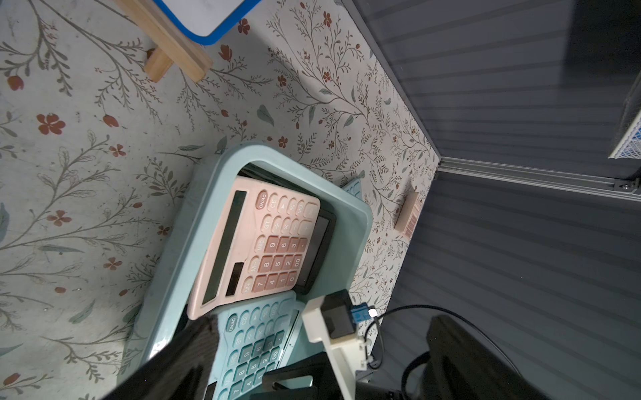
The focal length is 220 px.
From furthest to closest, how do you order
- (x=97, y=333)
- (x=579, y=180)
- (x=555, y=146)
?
(x=579, y=180), (x=555, y=146), (x=97, y=333)

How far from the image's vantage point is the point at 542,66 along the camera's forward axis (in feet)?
1.205

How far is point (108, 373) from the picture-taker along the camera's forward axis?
0.855ft

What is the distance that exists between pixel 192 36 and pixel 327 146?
26.4 centimetres

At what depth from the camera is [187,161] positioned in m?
0.266

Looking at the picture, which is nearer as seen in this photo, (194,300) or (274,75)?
(194,300)

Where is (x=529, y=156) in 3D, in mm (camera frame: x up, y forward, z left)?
(109, 604, -565)

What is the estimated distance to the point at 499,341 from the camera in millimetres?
616

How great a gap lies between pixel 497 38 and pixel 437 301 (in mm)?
677

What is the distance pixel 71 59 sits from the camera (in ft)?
0.626

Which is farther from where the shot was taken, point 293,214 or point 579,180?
point 579,180

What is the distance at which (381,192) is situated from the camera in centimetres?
56.9

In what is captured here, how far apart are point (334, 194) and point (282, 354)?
23.2 centimetres

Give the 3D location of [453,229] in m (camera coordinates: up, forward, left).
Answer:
(-0.096, 0.764, -0.453)

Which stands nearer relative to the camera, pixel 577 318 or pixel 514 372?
pixel 514 372

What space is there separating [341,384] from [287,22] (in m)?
0.405

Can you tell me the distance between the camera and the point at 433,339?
3.65 inches

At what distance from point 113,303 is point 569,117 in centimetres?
78.2

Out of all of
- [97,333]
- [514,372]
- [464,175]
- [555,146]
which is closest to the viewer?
[514,372]

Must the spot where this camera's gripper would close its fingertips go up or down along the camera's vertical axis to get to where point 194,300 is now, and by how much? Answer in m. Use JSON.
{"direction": "down", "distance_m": 0.024}

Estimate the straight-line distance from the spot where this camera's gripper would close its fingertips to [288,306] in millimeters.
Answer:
225

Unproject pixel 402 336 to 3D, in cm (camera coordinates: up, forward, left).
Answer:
(-44.0, 77.2, -28.5)

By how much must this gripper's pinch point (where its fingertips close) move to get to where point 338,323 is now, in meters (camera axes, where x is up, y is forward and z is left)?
(-0.056, 0.111, -0.017)

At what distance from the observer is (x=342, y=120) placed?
419 mm

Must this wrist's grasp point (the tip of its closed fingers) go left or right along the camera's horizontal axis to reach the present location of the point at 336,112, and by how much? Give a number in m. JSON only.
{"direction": "right", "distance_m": 0.030}

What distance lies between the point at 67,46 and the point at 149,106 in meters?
0.063

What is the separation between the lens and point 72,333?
231 millimetres
